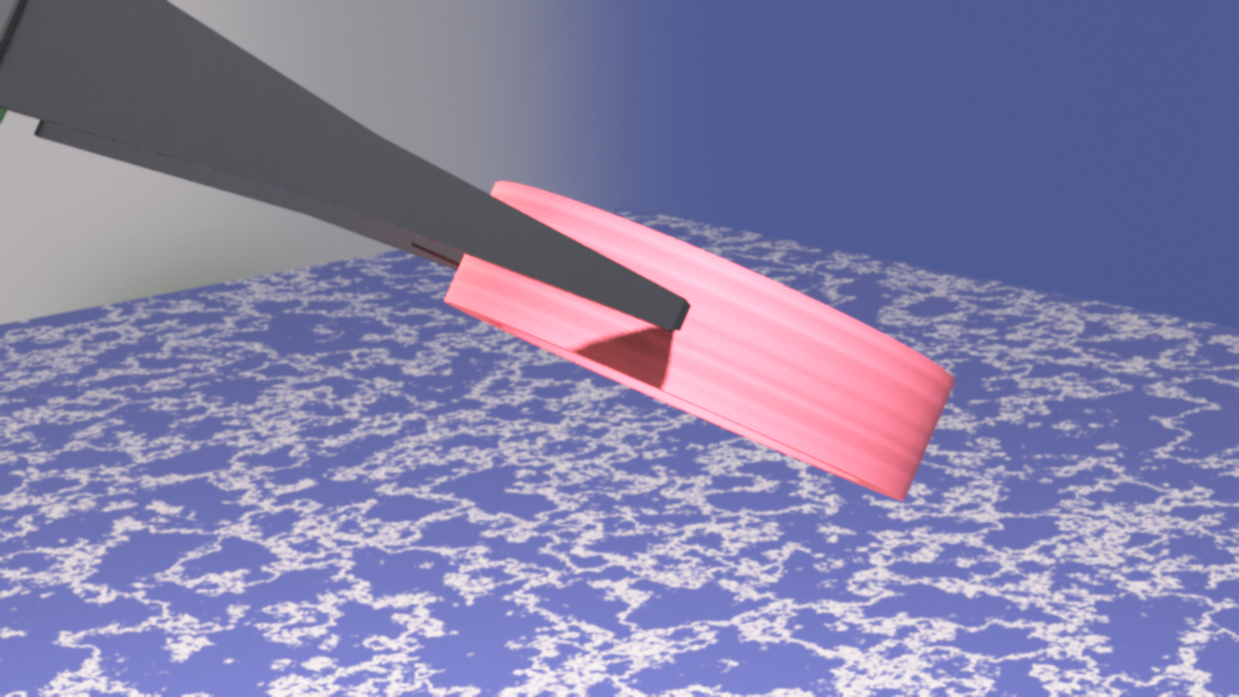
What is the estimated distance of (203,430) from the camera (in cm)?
415.8

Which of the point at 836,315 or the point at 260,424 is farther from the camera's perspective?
the point at 260,424

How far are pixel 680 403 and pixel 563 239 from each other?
0.106m

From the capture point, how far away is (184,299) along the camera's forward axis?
5.327m

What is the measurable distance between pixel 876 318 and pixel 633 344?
4.523 meters

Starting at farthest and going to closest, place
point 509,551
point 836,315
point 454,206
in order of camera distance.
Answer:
point 509,551
point 836,315
point 454,206

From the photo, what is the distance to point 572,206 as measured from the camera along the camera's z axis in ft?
1.154

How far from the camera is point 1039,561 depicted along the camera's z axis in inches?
127.79

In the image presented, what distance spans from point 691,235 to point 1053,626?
9.771 ft

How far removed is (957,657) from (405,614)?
845 millimetres

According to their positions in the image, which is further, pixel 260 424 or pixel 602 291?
pixel 260 424

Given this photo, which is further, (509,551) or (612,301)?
(509,551)

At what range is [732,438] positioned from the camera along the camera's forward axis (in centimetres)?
395.3

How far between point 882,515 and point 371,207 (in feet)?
10.571

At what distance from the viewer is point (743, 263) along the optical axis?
545.8cm

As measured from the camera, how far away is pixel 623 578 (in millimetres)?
3253

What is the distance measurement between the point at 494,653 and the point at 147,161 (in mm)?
2617

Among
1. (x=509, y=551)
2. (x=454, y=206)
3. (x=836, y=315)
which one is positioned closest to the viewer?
(x=454, y=206)

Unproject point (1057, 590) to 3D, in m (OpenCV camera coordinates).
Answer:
(0.667, 0.369, 3.124)

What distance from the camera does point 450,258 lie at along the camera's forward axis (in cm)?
42.4

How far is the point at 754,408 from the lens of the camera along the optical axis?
342mm

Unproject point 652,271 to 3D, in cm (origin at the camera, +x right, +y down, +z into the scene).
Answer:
(0.6, -1.3, 34.3)

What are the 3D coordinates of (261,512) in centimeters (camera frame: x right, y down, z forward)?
(-63.5, 29.1, 364.2)
